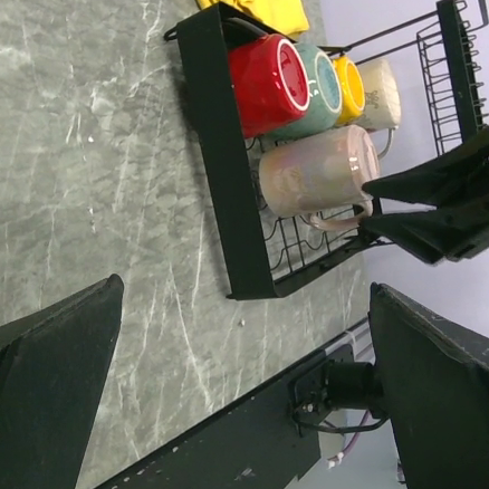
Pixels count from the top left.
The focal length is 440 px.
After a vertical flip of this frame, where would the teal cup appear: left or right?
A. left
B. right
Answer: B.
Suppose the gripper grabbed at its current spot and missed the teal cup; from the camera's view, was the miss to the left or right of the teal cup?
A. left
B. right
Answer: A.
